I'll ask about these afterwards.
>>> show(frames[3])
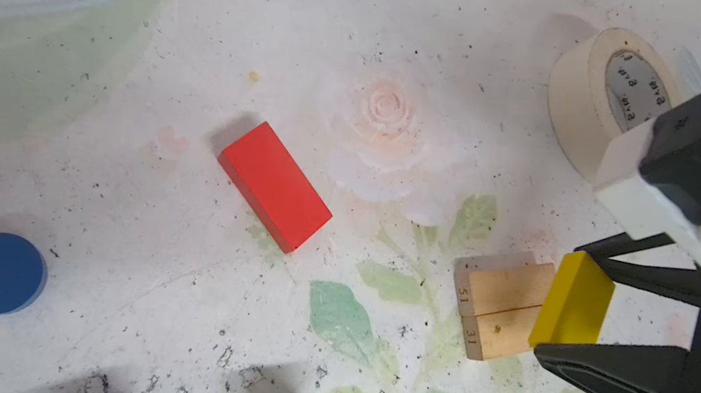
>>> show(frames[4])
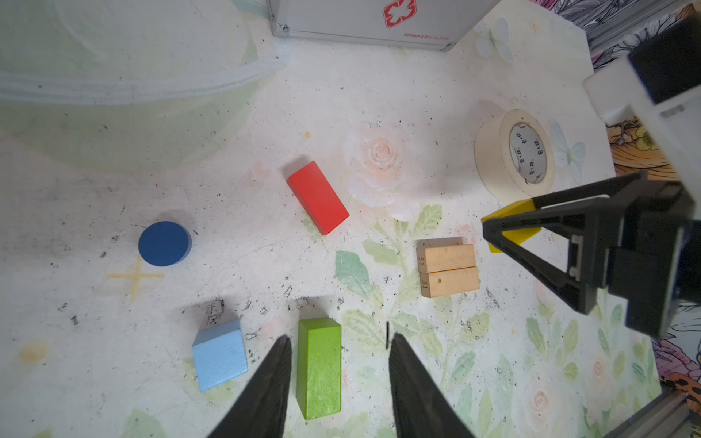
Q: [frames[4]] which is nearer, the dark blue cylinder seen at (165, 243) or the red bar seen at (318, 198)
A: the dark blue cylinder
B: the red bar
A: A: the dark blue cylinder
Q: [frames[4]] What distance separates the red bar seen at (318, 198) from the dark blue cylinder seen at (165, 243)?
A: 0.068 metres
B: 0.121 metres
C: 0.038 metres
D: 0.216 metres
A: B: 0.121 metres
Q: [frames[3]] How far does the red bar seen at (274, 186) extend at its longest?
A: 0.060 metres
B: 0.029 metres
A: A: 0.060 metres
